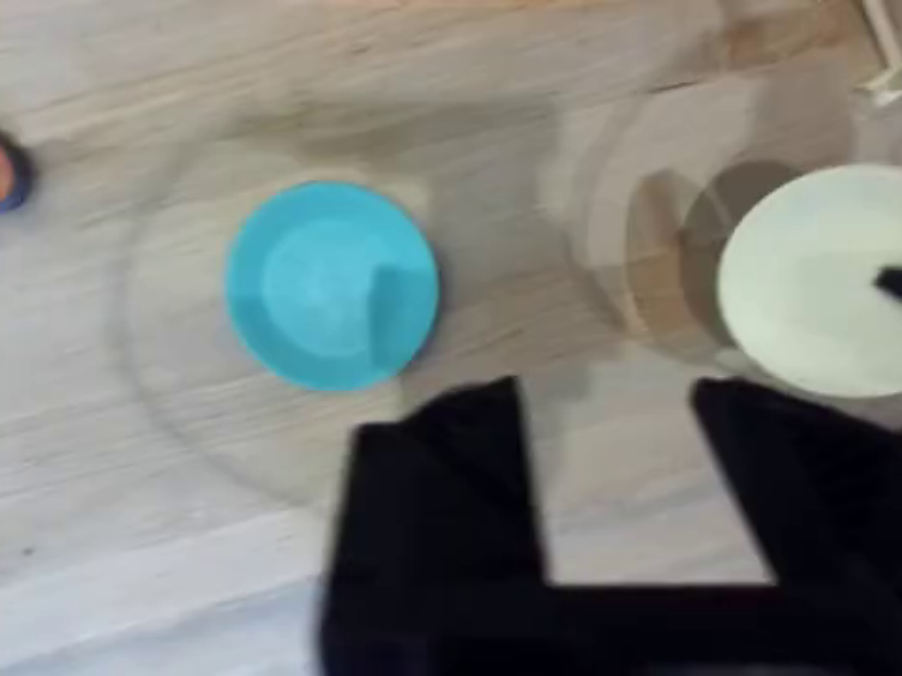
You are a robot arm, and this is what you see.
estimated width of the teal plate at (331, 284) = 12 cm
the teal plate at (331, 284) to the yellow plate at (842, 278) straight line = 26 cm
the teal plate at (331, 284) observed depth = 38 cm
